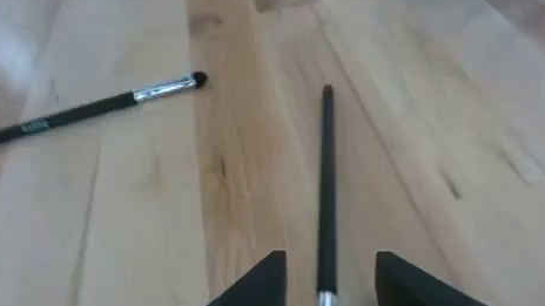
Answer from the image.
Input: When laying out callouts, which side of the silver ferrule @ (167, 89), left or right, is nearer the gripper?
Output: right
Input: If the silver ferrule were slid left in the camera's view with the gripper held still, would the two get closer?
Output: no
